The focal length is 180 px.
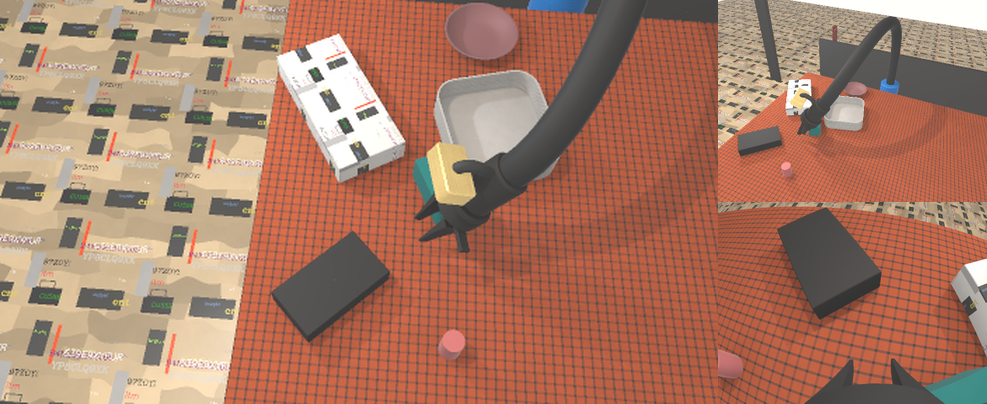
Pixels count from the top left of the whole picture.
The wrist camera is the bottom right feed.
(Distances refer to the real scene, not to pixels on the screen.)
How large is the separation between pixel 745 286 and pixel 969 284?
26.3 cm

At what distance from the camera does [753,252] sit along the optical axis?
22.8cm

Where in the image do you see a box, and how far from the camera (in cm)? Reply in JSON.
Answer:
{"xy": [828, 262], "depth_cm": 17.2}

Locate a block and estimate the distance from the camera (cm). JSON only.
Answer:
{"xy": [967, 389], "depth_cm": 10.0}

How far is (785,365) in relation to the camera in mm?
160

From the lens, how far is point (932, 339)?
0.160m

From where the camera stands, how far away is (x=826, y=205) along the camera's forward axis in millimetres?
1375

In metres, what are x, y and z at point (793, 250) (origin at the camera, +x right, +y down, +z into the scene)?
(-0.065, -0.056, 0.182)

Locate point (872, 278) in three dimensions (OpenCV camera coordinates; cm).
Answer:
(1.9, -2.3, 16.4)

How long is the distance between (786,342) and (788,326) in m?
0.017

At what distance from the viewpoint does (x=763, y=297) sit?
19.4 cm

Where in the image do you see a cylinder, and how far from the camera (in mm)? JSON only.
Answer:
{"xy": [722, 363], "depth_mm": 129}

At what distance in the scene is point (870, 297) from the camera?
185mm

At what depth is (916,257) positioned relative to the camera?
20.4 cm

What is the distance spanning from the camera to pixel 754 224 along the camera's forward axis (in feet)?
0.851
